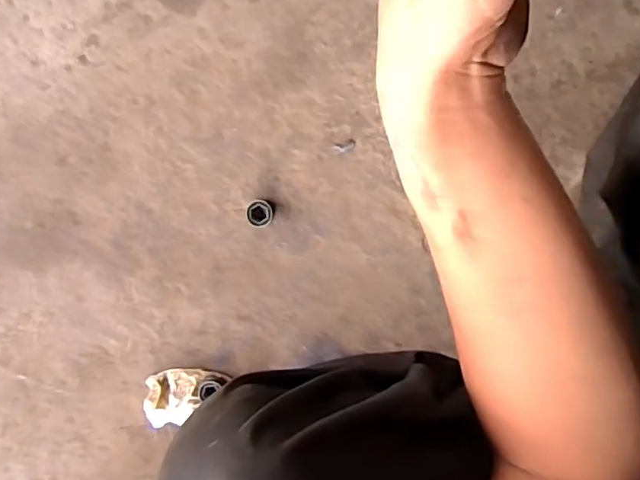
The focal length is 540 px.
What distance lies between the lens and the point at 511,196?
240mm

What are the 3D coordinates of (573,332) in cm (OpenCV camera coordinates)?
(10.9, 4.0, 26.1)

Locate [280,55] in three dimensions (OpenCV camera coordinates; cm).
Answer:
(-4.7, -20.6, 59.3)

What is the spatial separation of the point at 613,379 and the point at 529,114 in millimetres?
383

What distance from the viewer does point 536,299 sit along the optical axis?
25.7 cm

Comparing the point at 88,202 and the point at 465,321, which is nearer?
the point at 465,321

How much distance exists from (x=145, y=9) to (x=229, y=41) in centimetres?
10.6

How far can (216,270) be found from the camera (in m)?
0.633

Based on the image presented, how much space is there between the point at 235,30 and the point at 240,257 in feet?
0.840

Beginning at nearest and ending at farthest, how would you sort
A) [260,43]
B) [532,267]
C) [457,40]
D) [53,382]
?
[457,40], [532,267], [260,43], [53,382]

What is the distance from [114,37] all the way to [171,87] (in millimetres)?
88

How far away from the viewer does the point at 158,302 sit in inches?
24.95

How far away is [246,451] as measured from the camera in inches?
9.14

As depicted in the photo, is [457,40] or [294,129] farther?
[294,129]

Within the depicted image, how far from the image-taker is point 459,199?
23.9 centimetres

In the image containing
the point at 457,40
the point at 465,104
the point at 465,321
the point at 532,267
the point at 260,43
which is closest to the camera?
the point at 457,40

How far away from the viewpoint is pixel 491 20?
0.200 m

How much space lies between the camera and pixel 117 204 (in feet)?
2.009

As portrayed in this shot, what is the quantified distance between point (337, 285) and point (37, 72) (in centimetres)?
42.7

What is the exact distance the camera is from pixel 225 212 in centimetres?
61.7

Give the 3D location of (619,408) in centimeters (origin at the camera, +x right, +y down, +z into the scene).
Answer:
(13.3, 7.6, 27.5)

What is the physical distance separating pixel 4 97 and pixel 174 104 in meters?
0.208

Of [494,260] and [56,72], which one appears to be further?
[56,72]
